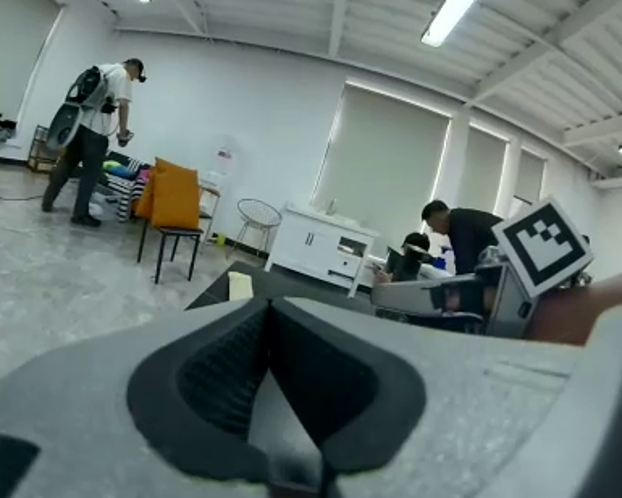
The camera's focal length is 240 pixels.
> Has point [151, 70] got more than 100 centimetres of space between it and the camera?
yes
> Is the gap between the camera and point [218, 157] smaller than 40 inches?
no
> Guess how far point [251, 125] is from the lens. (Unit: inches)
112 inches from the camera.
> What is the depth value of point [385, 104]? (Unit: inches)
I'd say 115 inches.
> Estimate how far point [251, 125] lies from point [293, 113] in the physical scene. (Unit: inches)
approx 23 inches
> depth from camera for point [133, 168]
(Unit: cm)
286 centimetres.
